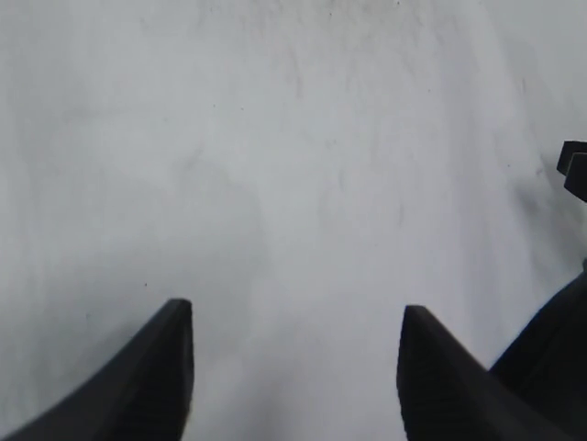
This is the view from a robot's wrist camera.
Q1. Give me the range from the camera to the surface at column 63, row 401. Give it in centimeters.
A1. 7.8 centimeters

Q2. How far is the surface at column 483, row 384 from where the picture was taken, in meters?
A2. 0.085 meters

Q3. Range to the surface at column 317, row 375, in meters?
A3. 0.173 meters

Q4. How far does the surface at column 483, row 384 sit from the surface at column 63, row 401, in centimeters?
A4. 7.5 centimeters

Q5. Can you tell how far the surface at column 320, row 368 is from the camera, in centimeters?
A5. 17.4 centimeters

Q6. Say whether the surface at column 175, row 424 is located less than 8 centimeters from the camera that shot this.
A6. no

